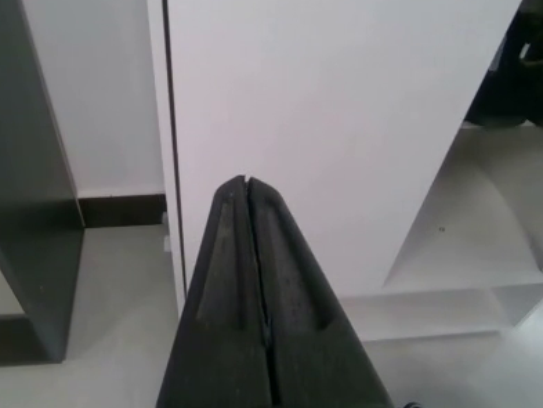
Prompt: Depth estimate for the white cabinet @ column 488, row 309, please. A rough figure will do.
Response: 53 cm

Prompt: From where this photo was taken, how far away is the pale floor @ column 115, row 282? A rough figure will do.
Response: 53 cm

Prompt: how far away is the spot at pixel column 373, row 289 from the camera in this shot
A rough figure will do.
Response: 44 cm

